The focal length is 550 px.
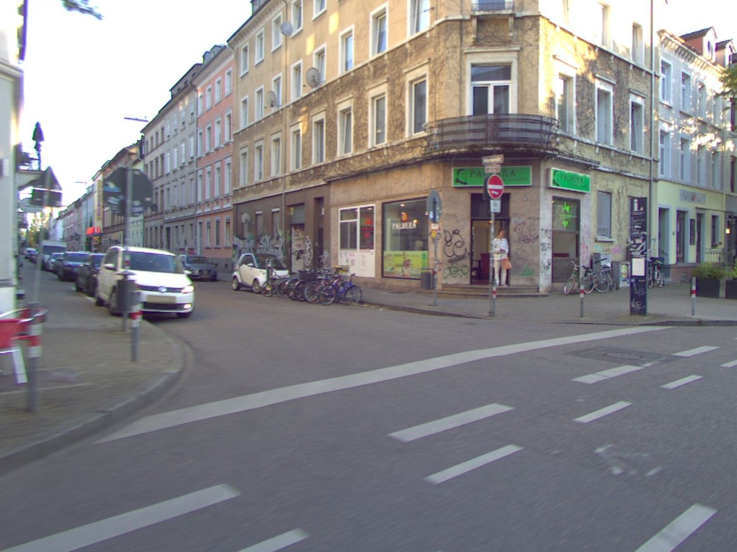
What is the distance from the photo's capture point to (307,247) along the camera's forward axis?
86.5 feet

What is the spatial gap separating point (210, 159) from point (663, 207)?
29330 millimetres

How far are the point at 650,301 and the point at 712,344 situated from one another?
6828 mm

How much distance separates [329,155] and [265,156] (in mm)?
7767

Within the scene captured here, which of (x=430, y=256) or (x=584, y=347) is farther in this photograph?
(x=430, y=256)

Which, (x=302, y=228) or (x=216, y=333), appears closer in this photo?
(x=216, y=333)

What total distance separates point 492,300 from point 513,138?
5078 millimetres

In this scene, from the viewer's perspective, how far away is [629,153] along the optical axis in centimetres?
2121

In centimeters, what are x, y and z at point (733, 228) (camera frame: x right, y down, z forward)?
(1937, -243, 2872)

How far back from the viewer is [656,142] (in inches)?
892

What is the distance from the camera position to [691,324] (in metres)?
12.4

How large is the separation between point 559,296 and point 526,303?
5.68 feet

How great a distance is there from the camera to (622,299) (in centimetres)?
1607

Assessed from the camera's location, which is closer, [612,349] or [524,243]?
[612,349]

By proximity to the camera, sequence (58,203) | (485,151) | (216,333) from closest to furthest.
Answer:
(216,333) → (58,203) → (485,151)

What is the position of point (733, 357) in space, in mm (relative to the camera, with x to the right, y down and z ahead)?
(5302, 1133, 7932)

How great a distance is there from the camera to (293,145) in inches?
1095

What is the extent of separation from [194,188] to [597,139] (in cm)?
3215

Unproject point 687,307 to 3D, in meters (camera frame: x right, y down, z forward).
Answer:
(8.52, 0.80, 14.55)

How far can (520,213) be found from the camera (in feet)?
56.9

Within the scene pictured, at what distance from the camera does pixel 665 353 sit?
26.8 ft

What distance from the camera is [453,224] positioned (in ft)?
58.1

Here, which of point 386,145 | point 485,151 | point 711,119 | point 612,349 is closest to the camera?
point 612,349
